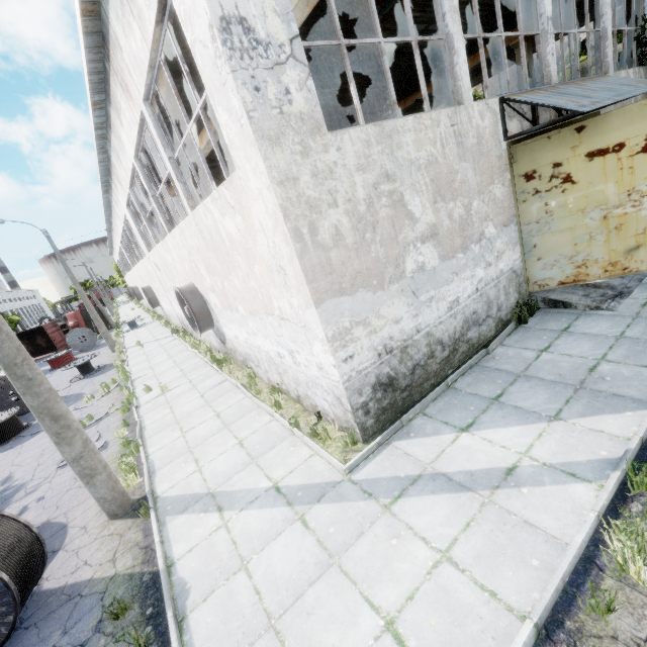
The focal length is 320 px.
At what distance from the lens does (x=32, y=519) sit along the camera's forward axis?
7.57 meters

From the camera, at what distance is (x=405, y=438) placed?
6.05 metres

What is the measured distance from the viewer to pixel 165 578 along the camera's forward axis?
480cm

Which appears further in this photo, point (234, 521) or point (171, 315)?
point (171, 315)

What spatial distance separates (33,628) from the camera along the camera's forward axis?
16.1ft

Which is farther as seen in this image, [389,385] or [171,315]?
[171,315]

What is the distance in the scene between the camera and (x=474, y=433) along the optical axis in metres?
5.63

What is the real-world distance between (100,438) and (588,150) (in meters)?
15.7

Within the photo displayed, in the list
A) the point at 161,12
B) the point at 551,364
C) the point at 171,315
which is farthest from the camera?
the point at 171,315

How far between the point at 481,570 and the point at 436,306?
4.64 meters

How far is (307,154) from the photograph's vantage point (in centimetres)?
502

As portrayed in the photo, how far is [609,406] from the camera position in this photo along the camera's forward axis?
5223 mm

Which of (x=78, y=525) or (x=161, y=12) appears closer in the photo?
(x=161, y=12)

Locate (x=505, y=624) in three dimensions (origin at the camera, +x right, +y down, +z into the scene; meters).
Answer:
(1.83, 3.01, 3.24)

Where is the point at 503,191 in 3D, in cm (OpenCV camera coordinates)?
(445, -326, 798)

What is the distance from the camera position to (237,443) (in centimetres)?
770

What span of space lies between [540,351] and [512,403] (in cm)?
197

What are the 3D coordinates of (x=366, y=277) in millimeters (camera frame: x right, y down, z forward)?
(781, -836, 5883)

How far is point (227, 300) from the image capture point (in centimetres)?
953

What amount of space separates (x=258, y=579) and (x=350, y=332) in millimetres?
3898

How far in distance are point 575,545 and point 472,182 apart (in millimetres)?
6767

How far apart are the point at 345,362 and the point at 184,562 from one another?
4092 millimetres

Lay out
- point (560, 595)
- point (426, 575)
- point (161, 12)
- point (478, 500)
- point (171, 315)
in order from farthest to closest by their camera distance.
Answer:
point (171, 315)
point (161, 12)
point (478, 500)
point (426, 575)
point (560, 595)
